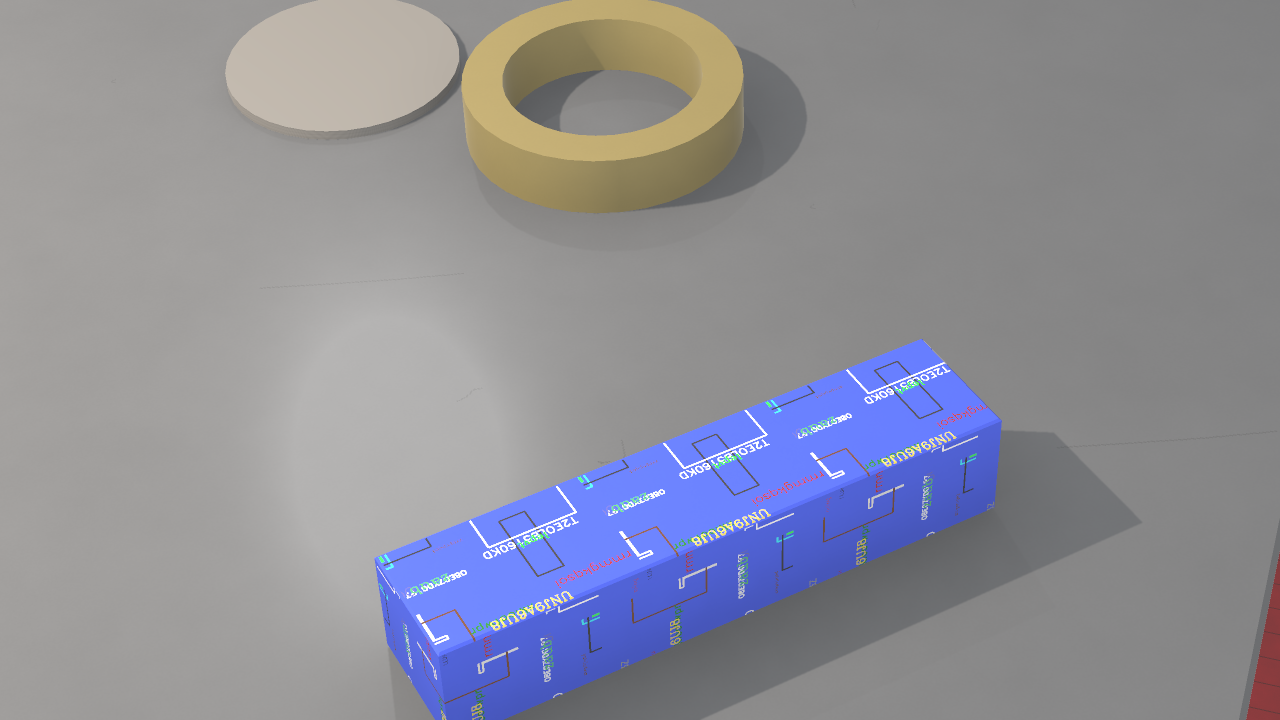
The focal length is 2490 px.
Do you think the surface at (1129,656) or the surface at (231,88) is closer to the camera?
The surface at (1129,656)

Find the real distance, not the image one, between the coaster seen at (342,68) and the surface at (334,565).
268mm

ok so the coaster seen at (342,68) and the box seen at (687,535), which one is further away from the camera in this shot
The coaster

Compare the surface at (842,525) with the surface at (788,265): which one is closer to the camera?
The surface at (842,525)

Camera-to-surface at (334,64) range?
988mm

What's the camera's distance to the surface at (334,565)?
788mm

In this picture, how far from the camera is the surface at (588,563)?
730mm

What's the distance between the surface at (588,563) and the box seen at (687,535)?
31mm

